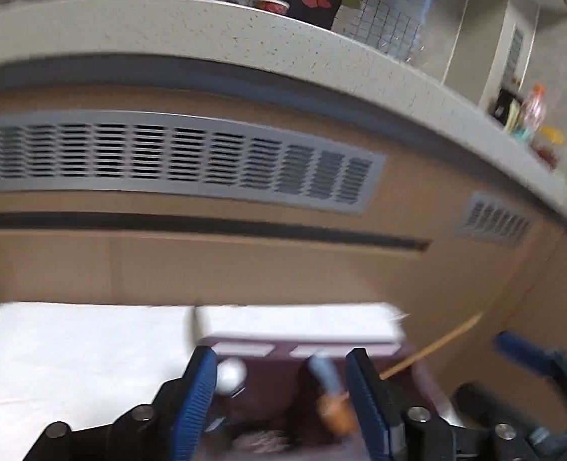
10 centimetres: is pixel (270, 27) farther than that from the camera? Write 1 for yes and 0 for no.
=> 1
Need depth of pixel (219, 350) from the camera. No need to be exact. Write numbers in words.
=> twenty centimetres
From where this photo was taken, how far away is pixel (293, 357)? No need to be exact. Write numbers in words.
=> twenty-one centimetres
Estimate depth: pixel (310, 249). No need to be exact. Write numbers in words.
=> thirty-nine centimetres
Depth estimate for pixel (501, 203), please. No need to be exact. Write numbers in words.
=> forty-six centimetres
